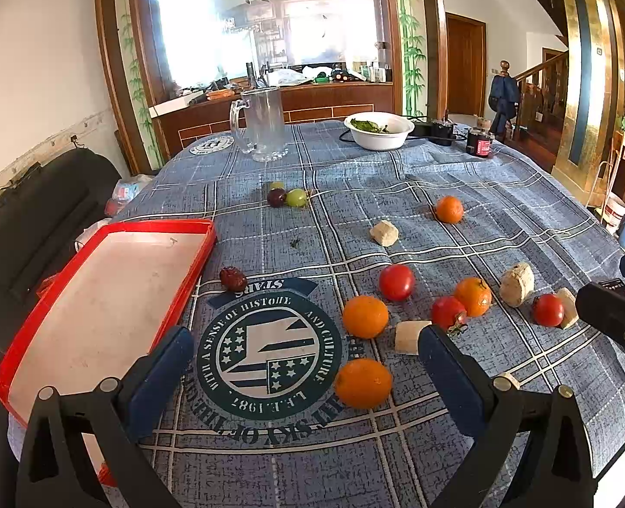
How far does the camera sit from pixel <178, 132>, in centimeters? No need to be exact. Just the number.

114

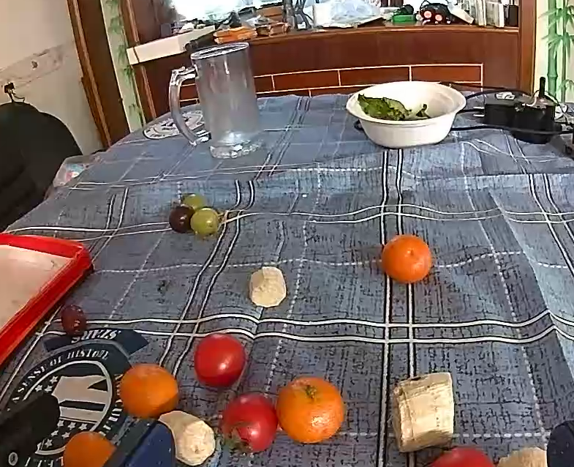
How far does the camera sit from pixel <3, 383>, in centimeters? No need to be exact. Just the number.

30

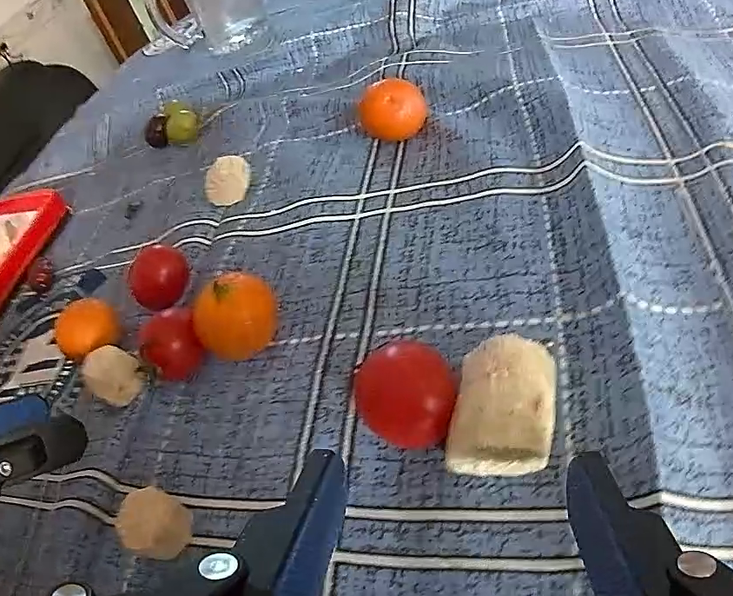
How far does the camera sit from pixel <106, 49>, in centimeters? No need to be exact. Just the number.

164

